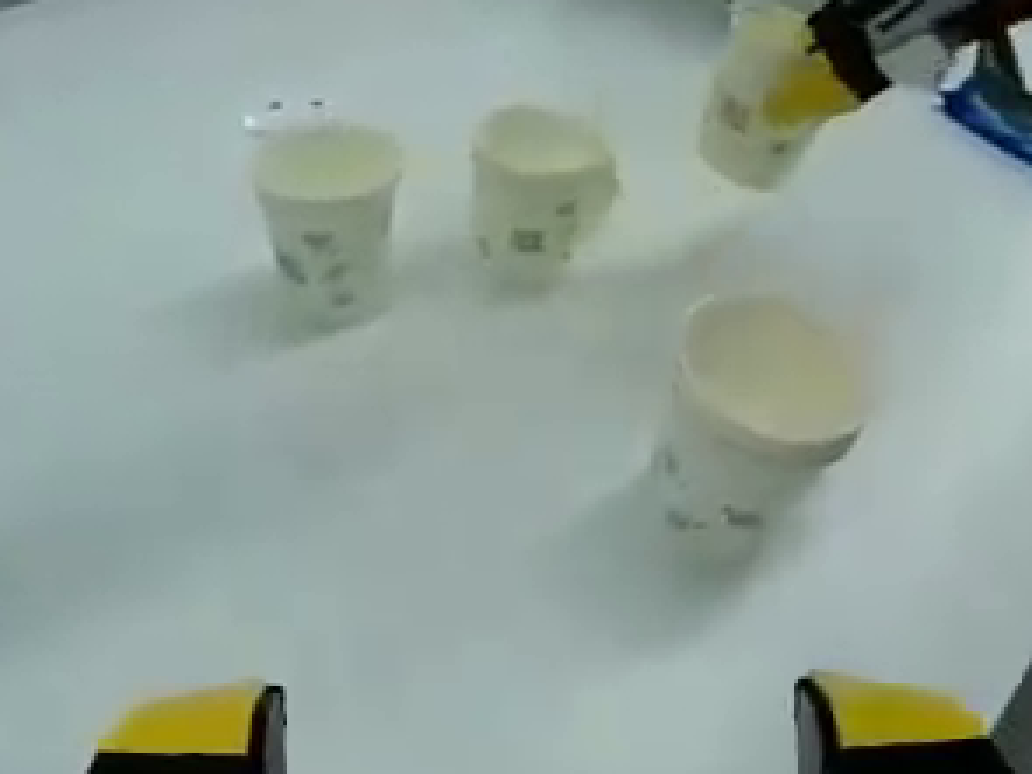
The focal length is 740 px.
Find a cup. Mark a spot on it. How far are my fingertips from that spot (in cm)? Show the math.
Where the fingertips would meet: at (525, 637), depth ~ 12.4 cm
Cup: at (327, 180), depth ~ 33.6 cm
Ahead = object depth - fingertip depth = 33.6 - 12.4 = 21.2 cm
Right of the fingertips ~ -9.9 cm
Down from the fingertips ~ -13.2 cm
Straight-line distance = sqrt(ahead**2 + right**2 + down**2) = sqrt(21.2**2 + (-9.9)**2 + (-13.2)**2) = 26.9 cm
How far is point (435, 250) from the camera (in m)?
0.44
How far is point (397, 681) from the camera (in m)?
0.25
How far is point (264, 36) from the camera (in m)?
0.67
